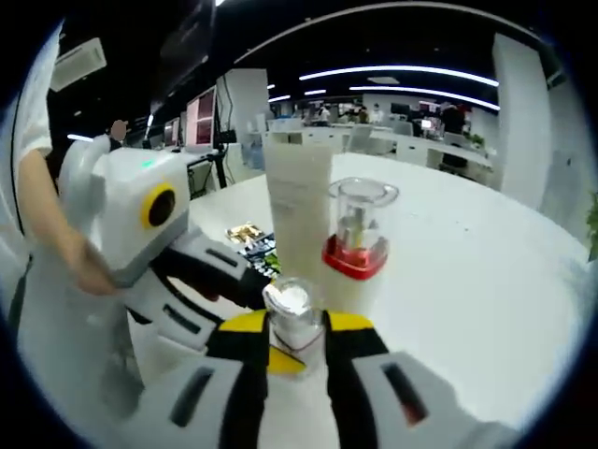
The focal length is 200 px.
| point (x=140, y=267) range from camera | 9 centimeters |
| depth at point (x=275, y=315) | 10 centimeters |
| dist point (x=411, y=115) to point (x=140, y=267) | 537 centimeters |
| d_depth(point (x=282, y=210), point (x=375, y=251)) | 4 centimeters |
| nearest pick (point (x=243, y=294), point (x=251, y=58)) | point (x=243, y=294) |
| d(point (x=243, y=294), point (x=375, y=251)) | 10 centimeters |
| point (x=282, y=210) to point (x=251, y=58) straight line | 512 centimeters |
| viewer distance to point (x=411, y=115) | 369 centimeters |
